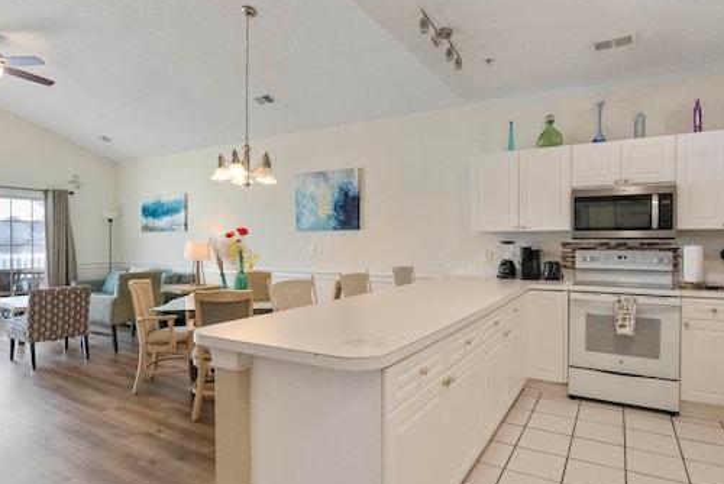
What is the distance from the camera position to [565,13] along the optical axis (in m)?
2.42

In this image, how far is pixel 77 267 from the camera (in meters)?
7.44

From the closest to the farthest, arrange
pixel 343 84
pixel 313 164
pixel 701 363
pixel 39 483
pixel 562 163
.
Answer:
1. pixel 39 483
2. pixel 701 363
3. pixel 562 163
4. pixel 343 84
5. pixel 313 164

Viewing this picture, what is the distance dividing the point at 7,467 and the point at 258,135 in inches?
169

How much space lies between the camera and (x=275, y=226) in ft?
18.6

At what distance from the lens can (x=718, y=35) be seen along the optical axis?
261 cm

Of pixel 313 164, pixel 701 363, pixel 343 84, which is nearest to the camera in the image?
pixel 701 363

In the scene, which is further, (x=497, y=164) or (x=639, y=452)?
(x=497, y=164)

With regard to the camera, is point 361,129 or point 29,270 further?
point 29,270

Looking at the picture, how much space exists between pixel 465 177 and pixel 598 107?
132cm

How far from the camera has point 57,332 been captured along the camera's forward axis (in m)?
4.64

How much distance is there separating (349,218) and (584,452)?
3.34m

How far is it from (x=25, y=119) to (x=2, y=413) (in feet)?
18.4

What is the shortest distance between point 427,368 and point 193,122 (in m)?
5.25

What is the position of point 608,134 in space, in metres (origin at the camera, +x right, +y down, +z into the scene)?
(2.17, -0.94, 3.49)

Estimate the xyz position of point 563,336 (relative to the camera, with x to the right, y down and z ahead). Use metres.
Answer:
(1.58, 0.74, 3.12)

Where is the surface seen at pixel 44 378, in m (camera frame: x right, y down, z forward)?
(-3.03, 1.31, 4.07)

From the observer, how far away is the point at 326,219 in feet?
16.9

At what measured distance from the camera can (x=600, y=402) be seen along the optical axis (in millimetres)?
3025

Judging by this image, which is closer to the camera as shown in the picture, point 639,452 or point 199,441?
point 639,452

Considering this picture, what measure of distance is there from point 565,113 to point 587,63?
624 mm

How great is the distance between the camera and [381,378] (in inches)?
51.9

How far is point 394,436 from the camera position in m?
1.35
